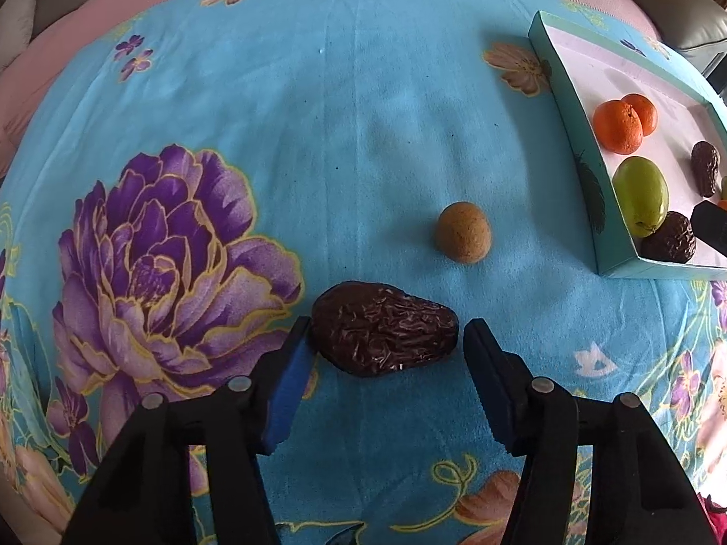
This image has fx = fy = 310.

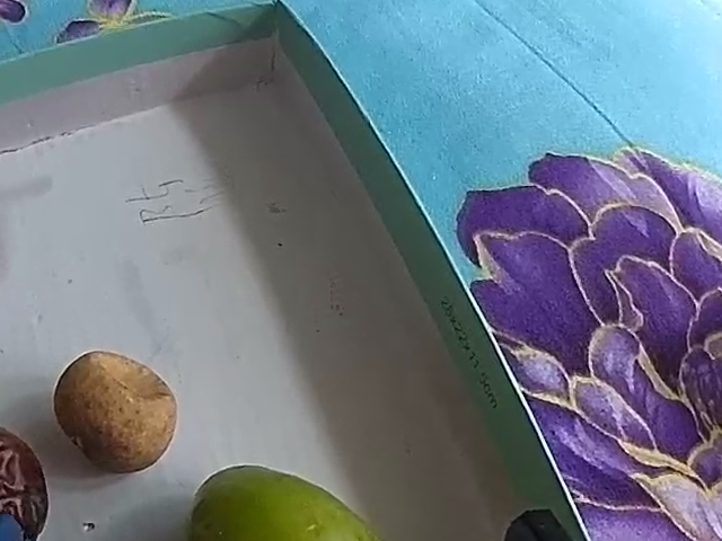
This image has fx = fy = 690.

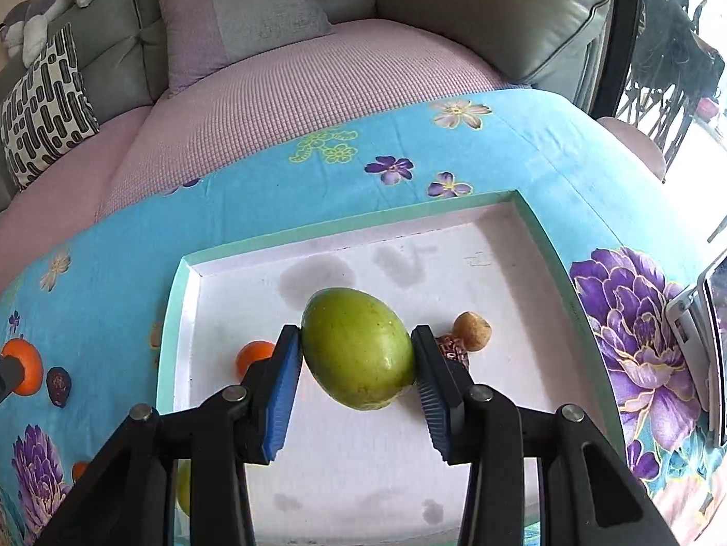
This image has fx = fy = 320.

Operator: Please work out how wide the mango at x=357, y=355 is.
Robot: about 1.6 inches
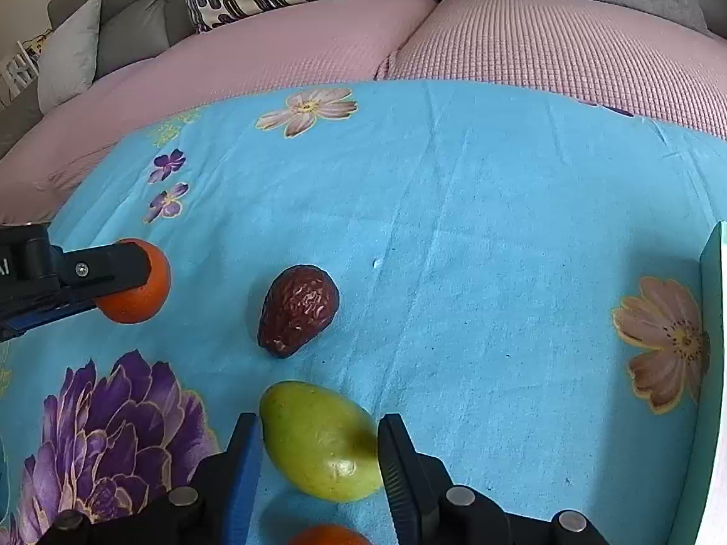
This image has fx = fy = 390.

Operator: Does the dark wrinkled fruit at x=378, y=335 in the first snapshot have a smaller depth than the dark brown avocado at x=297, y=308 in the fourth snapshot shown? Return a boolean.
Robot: true
